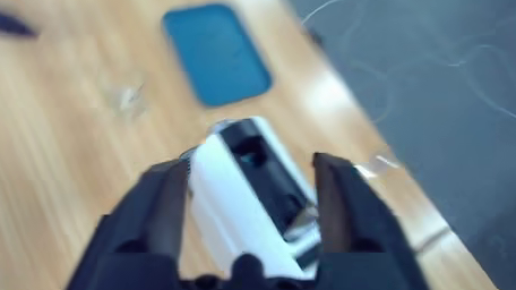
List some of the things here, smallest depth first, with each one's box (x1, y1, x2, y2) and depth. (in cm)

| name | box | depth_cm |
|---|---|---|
| small clear plastic object | [98, 67, 146, 120] | 60.3 |
| blue tray | [163, 3, 273, 106] | 66.6 |
| small clear plastic object | [355, 151, 401, 180] | 66.6 |

